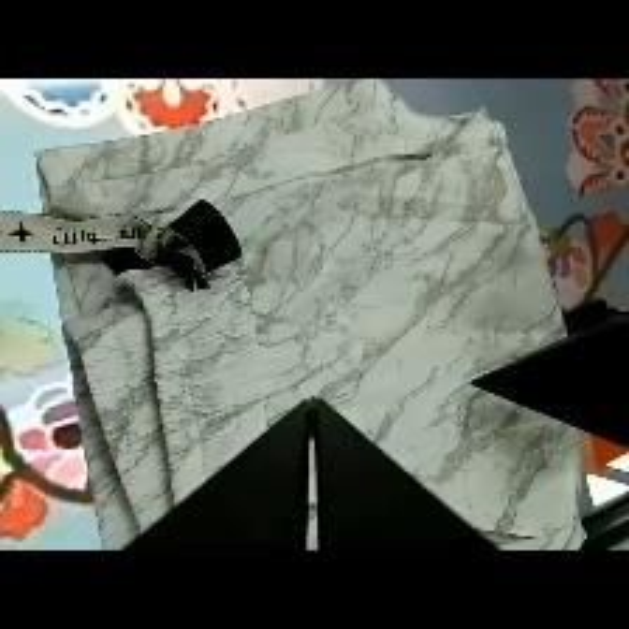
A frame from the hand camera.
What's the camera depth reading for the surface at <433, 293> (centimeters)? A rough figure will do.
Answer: 43
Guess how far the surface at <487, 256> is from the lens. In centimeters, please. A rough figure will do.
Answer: 45
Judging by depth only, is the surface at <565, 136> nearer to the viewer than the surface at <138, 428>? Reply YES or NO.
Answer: NO.
